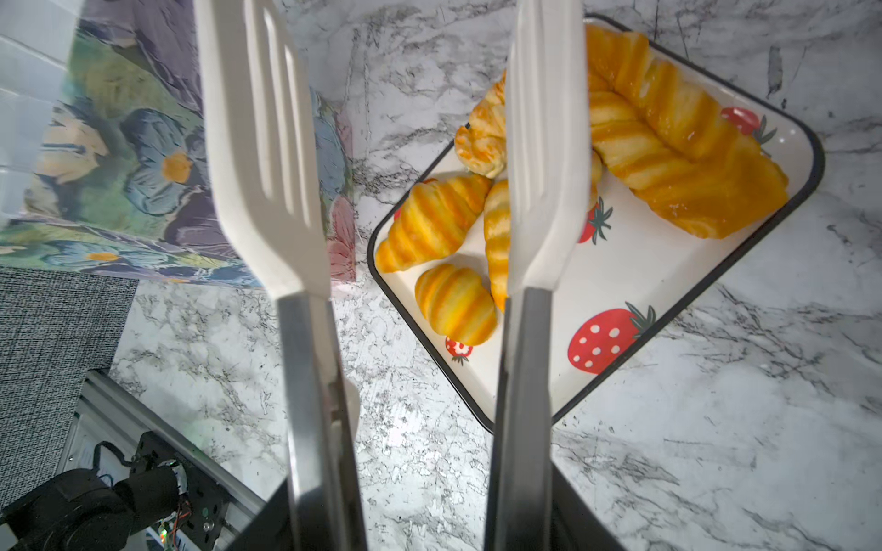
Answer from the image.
Input: Find the true width of the pale pastry at (455,301). Answer in inches.
Output: About 2.5 inches.
Input: How much distance lies between the tray at (641,268) and the pale pastry at (455,301), point to point in inches?
Output: About 6.8 inches.
